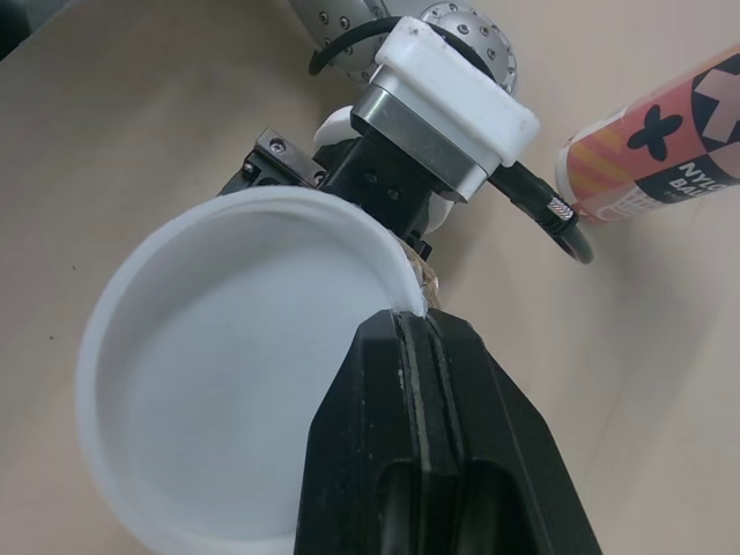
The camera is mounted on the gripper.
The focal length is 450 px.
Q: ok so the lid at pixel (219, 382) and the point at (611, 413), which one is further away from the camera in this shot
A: point at (611, 413)
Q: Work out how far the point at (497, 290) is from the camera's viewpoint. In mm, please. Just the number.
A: 272
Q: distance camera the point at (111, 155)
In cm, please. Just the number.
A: 20.7
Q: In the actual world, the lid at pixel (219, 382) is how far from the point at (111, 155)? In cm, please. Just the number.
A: 16.0
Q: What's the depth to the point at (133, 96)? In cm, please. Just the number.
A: 21.4
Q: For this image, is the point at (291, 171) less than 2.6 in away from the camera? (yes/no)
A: no
